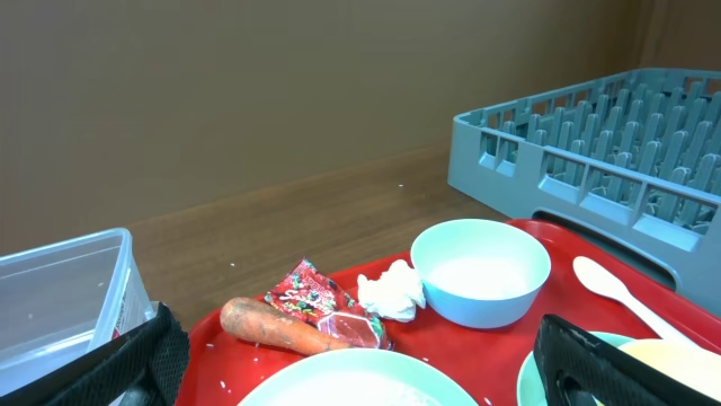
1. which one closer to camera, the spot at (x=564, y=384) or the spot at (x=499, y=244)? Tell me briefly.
The spot at (x=564, y=384) is the nearer one.
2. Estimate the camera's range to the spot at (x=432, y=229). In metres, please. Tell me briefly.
Estimated at 0.366 meters.
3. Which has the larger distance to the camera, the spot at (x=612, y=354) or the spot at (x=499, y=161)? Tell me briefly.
It would be the spot at (x=499, y=161).
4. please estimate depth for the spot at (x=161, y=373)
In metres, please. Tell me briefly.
It's about 0.084 meters away.
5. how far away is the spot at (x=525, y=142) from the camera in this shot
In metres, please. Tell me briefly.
I'd say 0.417 meters.
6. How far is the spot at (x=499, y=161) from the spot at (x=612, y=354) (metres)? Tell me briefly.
The distance is about 0.421 meters.
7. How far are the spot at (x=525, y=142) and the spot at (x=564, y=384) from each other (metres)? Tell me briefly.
It comes to 0.380 meters.
